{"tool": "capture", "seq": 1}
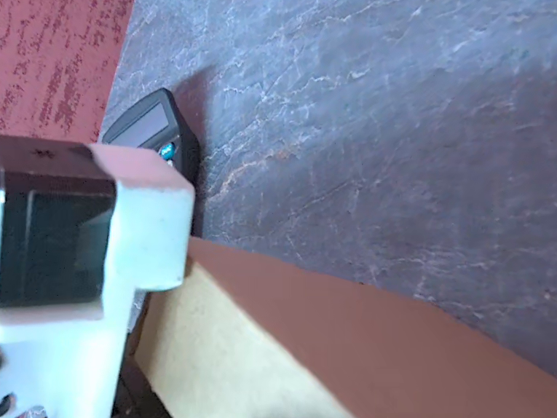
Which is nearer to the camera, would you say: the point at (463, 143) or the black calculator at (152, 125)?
point at (463, 143)
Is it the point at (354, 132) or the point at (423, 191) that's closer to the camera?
point at (423, 191)
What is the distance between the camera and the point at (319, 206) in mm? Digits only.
298
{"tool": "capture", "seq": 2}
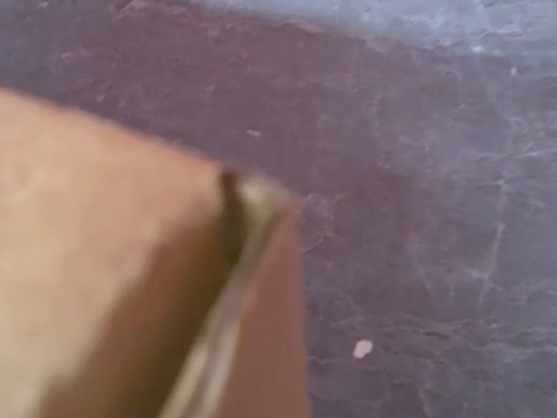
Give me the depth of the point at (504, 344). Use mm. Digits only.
184
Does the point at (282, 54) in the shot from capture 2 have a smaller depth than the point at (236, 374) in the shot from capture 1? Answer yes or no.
No.
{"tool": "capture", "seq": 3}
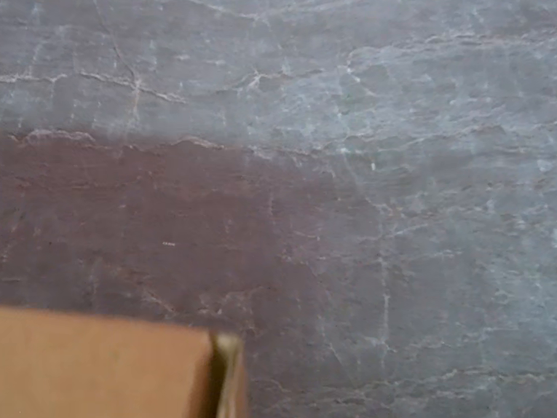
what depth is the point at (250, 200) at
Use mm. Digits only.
253
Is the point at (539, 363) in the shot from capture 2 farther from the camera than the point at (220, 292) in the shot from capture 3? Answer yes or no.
No.
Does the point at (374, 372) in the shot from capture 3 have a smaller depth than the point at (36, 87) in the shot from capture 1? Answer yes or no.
Yes.
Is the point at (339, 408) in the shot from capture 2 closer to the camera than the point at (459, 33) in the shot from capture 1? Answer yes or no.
Yes.
